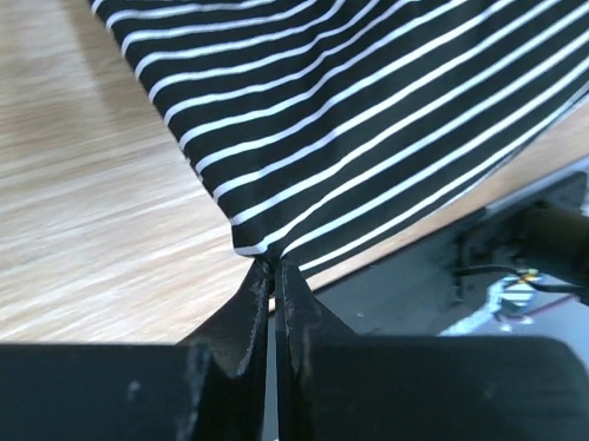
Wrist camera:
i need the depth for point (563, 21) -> 0.197 m.
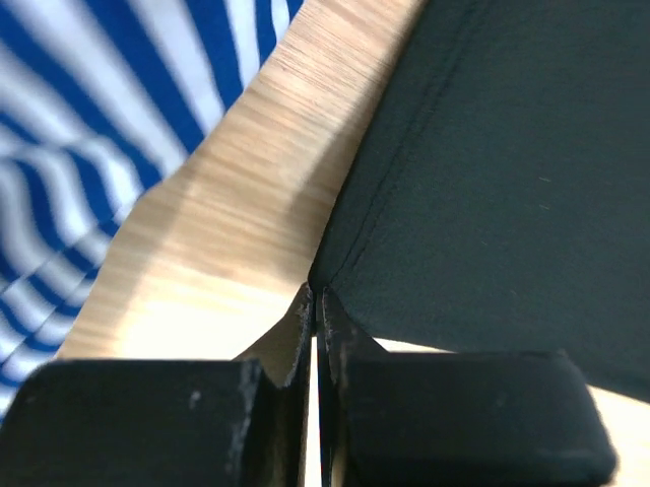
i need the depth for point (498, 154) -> 0.157 m.
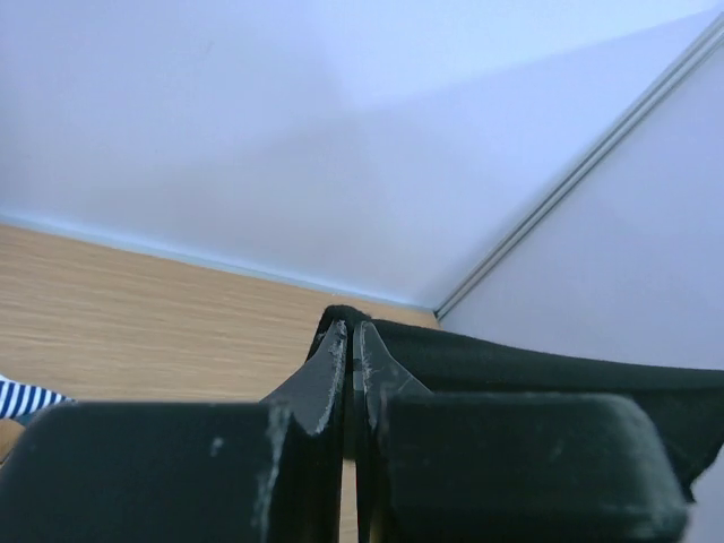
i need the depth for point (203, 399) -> 0.666 m.
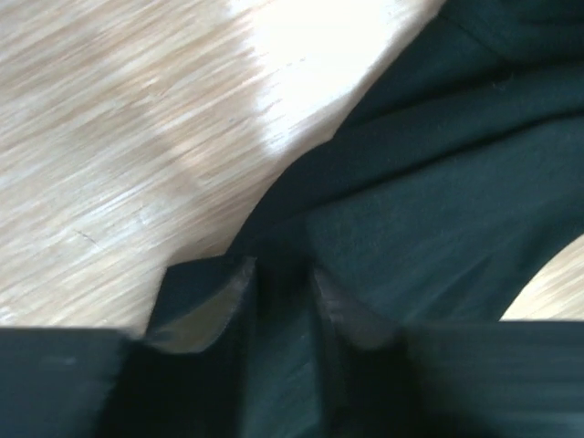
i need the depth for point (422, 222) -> 0.163 m.
